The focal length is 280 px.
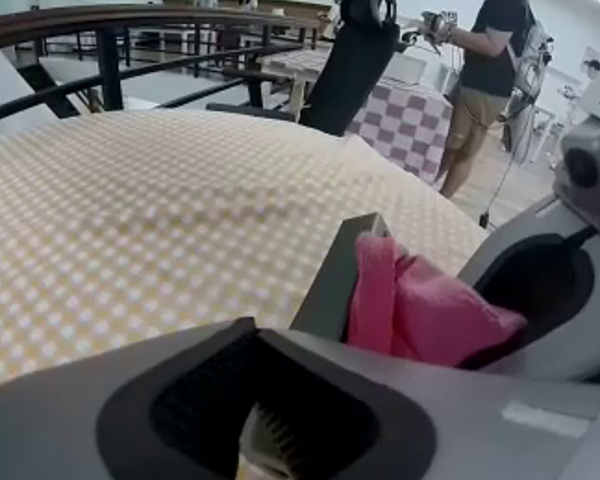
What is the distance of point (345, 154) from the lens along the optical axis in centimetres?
52.6

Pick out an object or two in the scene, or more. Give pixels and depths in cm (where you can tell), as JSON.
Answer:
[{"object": "pink cloth", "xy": [410, 304]}, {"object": "person", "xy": [487, 63]}, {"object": "keypad", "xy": [334, 275], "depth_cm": 17.4}]

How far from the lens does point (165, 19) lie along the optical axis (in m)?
0.784

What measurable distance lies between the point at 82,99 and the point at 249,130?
6.440m

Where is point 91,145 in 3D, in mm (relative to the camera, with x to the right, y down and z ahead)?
(-359, -154, 381)

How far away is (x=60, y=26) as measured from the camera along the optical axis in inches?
17.59

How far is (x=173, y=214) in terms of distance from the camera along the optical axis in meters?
0.310

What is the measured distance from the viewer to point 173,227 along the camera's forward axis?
0.296 m

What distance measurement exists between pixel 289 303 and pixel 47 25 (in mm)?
902

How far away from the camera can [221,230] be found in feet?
1.019

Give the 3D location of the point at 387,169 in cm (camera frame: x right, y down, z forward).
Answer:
(17.0, -13.0, 51.8)

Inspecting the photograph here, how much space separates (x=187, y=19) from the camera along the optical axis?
0.894 m

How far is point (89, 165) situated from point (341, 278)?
16.00 inches

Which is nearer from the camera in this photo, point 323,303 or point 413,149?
point 323,303

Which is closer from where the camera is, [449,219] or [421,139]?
[449,219]

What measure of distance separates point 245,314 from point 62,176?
1.107 feet

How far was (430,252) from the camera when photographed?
1.205 feet

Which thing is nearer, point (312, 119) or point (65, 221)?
point (65, 221)
